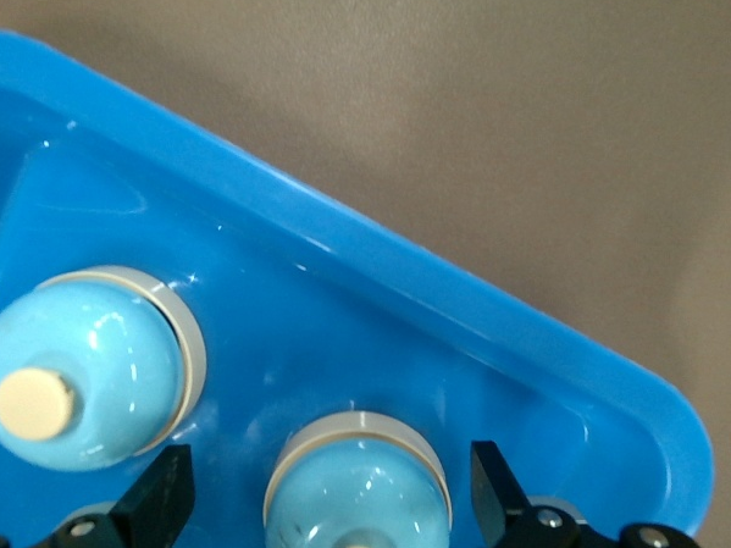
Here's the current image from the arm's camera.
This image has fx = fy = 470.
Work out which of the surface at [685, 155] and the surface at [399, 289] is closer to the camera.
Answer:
surface at [399, 289]
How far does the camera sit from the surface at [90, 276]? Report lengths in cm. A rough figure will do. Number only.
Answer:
15
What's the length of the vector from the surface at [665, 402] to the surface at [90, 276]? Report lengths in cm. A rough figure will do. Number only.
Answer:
18
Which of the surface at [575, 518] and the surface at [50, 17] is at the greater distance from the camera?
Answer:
surface at [50, 17]
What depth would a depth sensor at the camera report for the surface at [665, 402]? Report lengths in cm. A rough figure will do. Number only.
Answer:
14
